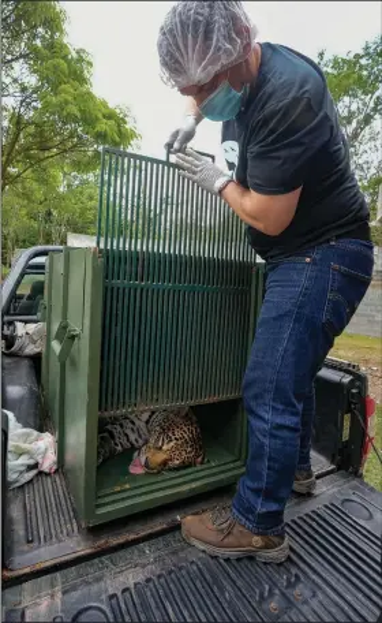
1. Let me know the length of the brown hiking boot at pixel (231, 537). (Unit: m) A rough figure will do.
0.3
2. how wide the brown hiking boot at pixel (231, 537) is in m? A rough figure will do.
0.1
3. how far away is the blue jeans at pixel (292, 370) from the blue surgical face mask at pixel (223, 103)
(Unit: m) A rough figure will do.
0.8
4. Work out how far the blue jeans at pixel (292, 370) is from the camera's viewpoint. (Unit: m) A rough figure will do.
1.3
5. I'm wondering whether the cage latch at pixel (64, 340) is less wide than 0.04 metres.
no
